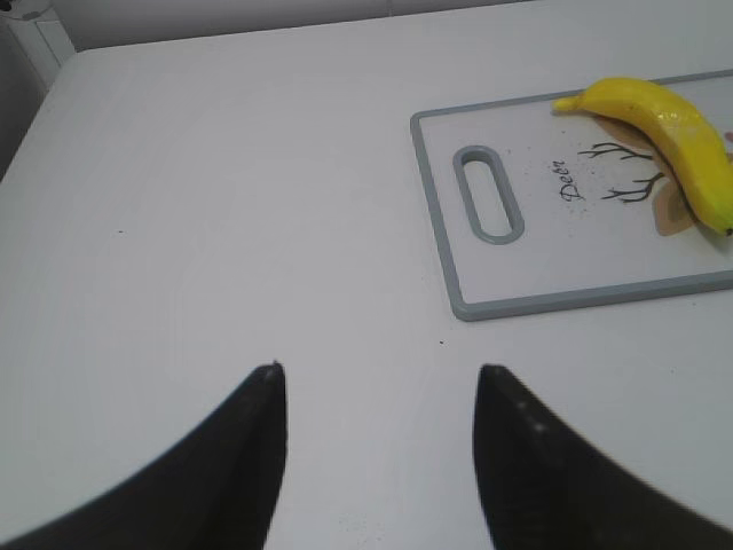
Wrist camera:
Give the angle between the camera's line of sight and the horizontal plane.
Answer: roughly 53 deg
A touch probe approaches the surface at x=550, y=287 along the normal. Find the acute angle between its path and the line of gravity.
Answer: roughly 1 deg
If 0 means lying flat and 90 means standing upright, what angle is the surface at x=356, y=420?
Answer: roughly 0 deg
